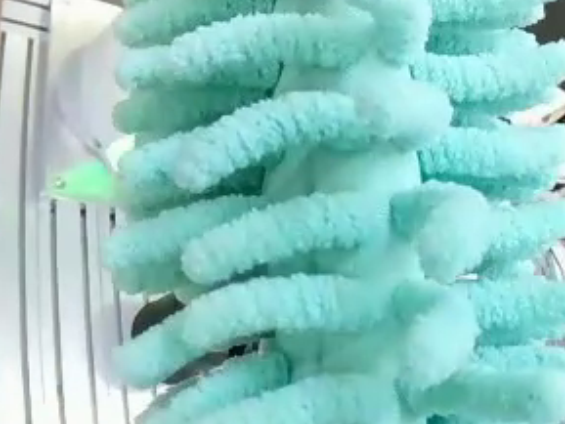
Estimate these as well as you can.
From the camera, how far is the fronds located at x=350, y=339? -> Along the camera's viewing axis, the fronds located at x=350, y=339 is 0.093 m out.
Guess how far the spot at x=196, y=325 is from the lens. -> The spot at x=196, y=325 lies at roughly 0.092 m from the camera.
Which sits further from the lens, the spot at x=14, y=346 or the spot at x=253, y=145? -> Comparing the spot at x=14, y=346 and the spot at x=253, y=145, the more distant object is the spot at x=14, y=346.
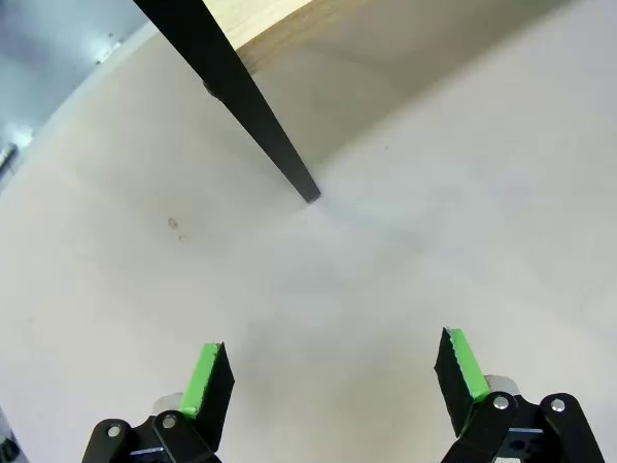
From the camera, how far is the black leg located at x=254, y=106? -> Along the camera's viewing axis, the black leg located at x=254, y=106 is 0.112 m out.
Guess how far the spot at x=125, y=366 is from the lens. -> The spot at x=125, y=366 lies at roughly 0.248 m from the camera.
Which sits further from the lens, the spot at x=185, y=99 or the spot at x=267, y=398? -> Comparing the spot at x=185, y=99 and the spot at x=267, y=398, the more distant object is the spot at x=185, y=99.
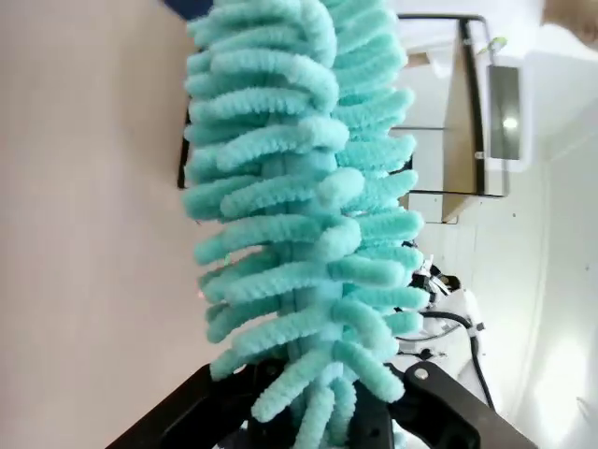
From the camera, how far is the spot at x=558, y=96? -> Along the camera's viewing axis, the spot at x=558, y=96 is 2.086 m out.
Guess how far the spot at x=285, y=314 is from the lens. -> The spot at x=285, y=314 lies at roughly 0.095 m from the camera.
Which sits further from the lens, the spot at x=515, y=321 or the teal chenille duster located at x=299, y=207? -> Comparing the spot at x=515, y=321 and the teal chenille duster located at x=299, y=207, the more distant object is the spot at x=515, y=321.
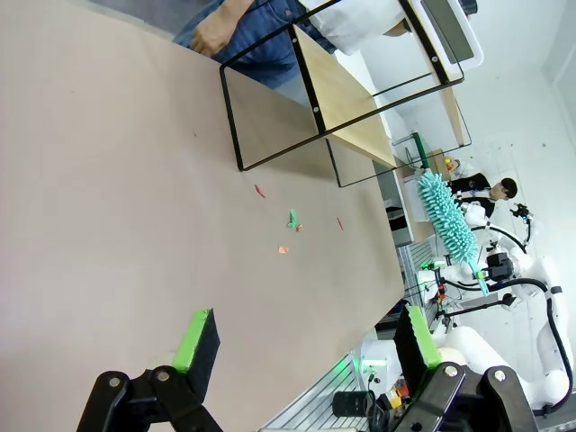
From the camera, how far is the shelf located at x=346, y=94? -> Along the camera's viewing axis, the shelf located at x=346, y=94 is 0.559 m out.
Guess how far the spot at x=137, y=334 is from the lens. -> The spot at x=137, y=334 lies at roughly 0.297 m from the camera.
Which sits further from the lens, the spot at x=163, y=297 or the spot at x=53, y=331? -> Comparing the spot at x=163, y=297 and the spot at x=53, y=331, the more distant object is the spot at x=163, y=297.
